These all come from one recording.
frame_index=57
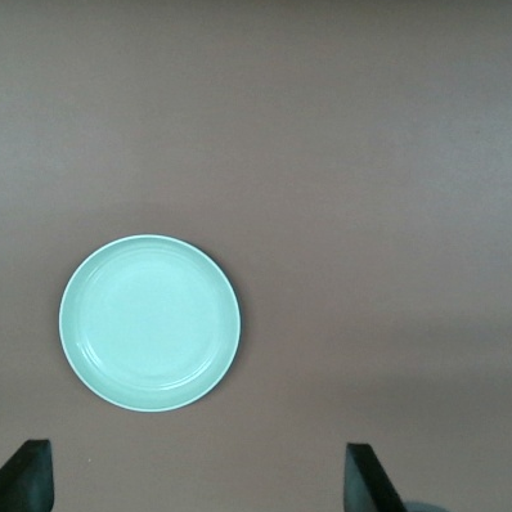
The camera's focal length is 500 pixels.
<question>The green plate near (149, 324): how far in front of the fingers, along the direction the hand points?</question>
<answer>403 millimetres.</answer>
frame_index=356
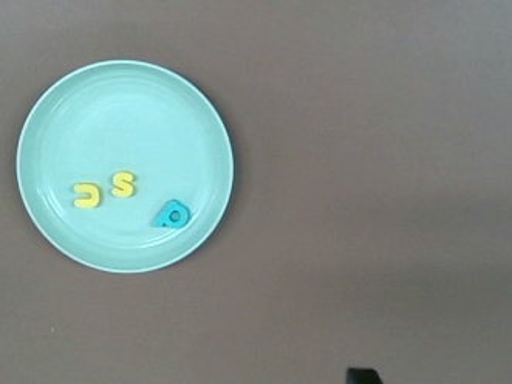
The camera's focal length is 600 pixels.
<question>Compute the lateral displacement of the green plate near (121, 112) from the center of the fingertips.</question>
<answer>Left by 72 millimetres.</answer>
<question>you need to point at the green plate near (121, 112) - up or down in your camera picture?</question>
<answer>Up.</answer>
